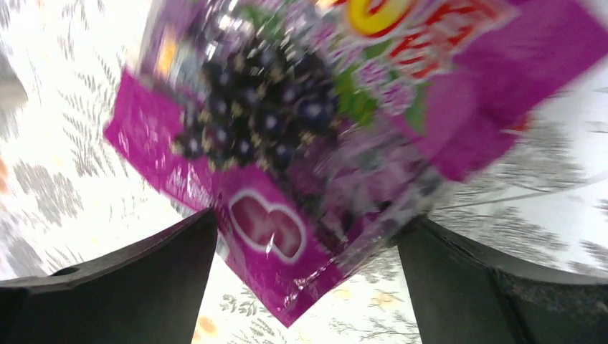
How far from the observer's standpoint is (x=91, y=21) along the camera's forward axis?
0.706ft

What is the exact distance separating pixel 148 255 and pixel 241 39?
74 millimetres

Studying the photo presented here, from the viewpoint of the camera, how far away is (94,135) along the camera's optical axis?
26.7 centimetres

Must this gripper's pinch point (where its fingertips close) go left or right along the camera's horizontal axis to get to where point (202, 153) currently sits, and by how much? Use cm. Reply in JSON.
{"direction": "left", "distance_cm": 4.1}

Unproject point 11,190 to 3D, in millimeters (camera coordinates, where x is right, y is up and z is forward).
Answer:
(-381, -19, 396)

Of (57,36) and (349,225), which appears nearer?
(349,225)

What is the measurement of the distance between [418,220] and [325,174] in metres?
0.042

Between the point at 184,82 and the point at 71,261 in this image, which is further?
the point at 71,261

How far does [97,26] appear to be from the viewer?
0.214m

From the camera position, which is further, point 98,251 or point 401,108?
point 98,251

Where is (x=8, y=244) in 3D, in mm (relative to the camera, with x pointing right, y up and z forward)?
(-477, -111, 491)

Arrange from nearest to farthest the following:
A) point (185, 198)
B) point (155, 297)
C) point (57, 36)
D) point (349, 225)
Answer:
point (155, 297)
point (349, 225)
point (185, 198)
point (57, 36)

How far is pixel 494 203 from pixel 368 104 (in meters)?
0.090

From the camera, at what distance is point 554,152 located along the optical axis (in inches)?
4.99

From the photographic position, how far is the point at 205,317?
1.001ft

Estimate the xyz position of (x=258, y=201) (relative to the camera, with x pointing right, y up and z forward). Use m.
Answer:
(-0.019, -0.010, 0.120)

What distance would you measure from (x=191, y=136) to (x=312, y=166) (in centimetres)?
5.2

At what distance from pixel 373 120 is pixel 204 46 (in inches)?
2.59

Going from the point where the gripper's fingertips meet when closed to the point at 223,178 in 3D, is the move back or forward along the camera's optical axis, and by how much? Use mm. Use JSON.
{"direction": "back", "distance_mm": 25}

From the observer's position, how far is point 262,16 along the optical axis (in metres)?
0.101

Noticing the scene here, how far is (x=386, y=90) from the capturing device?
0.315 ft

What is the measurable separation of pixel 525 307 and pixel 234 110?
0.100 m

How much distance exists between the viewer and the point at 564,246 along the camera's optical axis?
13.9 centimetres

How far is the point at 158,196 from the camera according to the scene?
0.261 meters

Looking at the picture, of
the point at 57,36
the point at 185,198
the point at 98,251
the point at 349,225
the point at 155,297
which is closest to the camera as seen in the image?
the point at 155,297

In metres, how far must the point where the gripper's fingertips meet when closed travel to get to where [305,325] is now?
0.136

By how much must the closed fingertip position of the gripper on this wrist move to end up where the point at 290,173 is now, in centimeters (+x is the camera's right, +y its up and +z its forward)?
(-0.5, 1.9, -3.8)
